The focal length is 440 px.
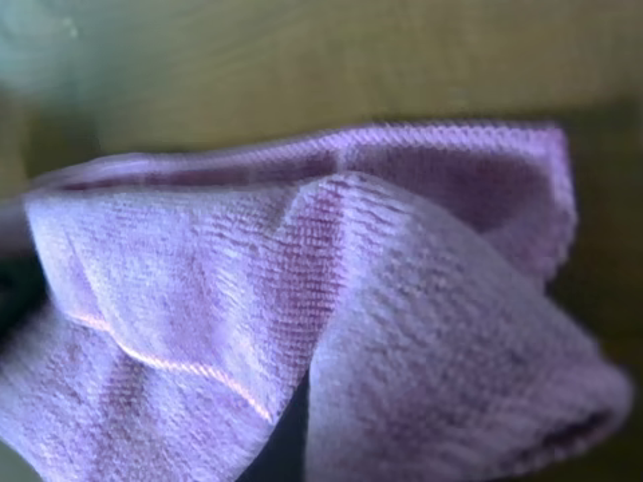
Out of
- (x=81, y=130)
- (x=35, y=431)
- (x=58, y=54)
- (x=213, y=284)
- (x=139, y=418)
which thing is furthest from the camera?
(x=58, y=54)

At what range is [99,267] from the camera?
161 mm

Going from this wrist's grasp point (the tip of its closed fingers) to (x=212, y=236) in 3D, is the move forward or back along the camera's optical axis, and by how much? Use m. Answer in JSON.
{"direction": "forward", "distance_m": 0.031}

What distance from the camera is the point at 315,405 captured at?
3.03 inches

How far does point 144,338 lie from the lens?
0.487ft

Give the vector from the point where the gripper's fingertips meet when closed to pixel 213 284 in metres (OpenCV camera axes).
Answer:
(-0.034, -0.022, 0.030)

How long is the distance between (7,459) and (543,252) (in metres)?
0.304

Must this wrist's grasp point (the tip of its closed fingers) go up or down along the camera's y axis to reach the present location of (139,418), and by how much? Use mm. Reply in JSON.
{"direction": "down", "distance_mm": 26}

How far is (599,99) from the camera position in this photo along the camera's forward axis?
7.9 cm

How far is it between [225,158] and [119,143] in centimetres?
7.6

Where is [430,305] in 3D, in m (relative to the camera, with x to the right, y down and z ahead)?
(0.019, 0.011, 0.076)

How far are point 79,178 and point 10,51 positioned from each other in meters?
0.173

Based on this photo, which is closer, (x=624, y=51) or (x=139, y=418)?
(x=624, y=51)

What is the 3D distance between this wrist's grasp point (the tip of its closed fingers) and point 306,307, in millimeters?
22

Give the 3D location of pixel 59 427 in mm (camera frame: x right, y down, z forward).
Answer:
(-99, 71, 167)

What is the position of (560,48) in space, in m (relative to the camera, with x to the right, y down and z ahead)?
(0.047, -0.038, 0.084)

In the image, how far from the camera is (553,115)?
0.084 m

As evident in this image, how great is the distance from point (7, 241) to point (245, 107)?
0.513 feet

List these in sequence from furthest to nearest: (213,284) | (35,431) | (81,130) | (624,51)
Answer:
(81,130) → (35,431) → (213,284) → (624,51)

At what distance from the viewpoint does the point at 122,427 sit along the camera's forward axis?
153mm

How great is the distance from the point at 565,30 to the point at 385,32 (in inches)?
1.70

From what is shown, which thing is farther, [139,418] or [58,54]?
[58,54]

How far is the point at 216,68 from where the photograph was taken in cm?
15.3

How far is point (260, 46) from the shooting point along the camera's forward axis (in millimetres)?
139

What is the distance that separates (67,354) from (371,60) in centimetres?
16.4

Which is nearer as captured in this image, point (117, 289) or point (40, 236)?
point (117, 289)

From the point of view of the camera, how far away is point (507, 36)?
0.090 m
